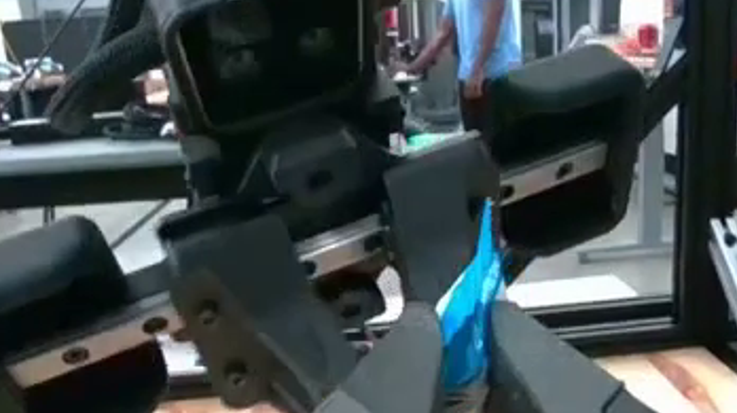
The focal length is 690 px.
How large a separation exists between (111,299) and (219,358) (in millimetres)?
32

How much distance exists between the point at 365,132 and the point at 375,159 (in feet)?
0.037

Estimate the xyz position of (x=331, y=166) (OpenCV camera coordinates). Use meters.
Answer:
(-0.009, -0.010, 0.176)

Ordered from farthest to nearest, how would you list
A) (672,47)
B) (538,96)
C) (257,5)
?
1. (672,47)
2. (538,96)
3. (257,5)

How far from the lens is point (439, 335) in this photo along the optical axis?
0.091m

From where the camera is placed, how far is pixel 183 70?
15.9 cm

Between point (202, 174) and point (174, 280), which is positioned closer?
point (174, 280)

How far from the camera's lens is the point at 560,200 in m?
0.217

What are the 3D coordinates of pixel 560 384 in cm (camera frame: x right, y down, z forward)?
(2.1, 2.0, 7.5)

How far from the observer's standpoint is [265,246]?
15.8cm

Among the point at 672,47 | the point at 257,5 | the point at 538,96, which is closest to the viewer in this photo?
the point at 257,5

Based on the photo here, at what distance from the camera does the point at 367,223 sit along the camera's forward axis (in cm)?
18.2

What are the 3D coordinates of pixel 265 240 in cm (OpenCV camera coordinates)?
(-2.3, 0.8, 15.8)

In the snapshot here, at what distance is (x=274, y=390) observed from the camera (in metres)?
0.171

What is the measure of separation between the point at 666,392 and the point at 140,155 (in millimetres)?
679

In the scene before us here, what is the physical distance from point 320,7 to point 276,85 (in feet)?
0.077

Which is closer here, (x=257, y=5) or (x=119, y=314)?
(x=257, y=5)

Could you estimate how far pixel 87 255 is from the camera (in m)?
0.164

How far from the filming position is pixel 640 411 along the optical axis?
0.224 feet

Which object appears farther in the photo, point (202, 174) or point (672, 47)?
point (672, 47)

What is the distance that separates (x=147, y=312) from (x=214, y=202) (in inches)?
1.29

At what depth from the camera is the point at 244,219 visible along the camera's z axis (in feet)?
0.557

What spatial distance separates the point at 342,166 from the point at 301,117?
0.058ft
